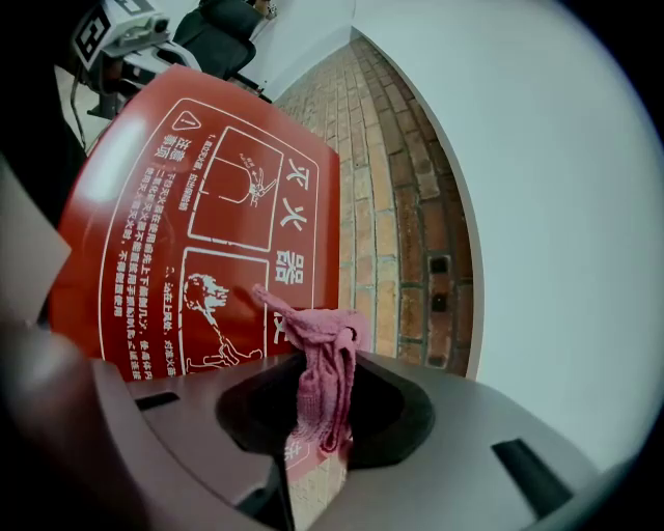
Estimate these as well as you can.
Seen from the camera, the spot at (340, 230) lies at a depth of 44.7 cm.
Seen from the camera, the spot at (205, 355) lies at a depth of 6.3 cm.
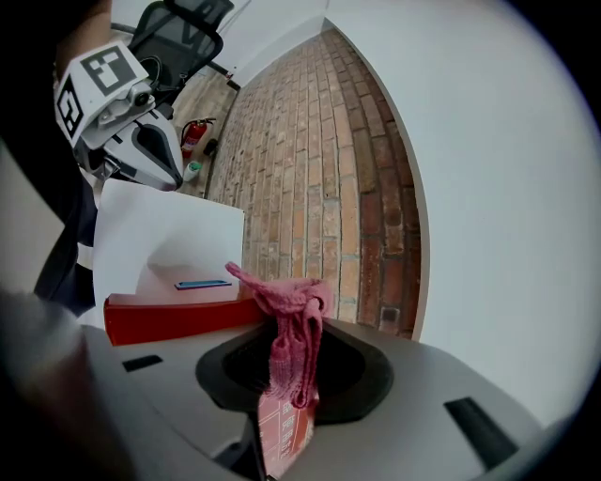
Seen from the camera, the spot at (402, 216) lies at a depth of 30.1 cm.
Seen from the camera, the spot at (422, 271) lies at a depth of 21.4 cm.
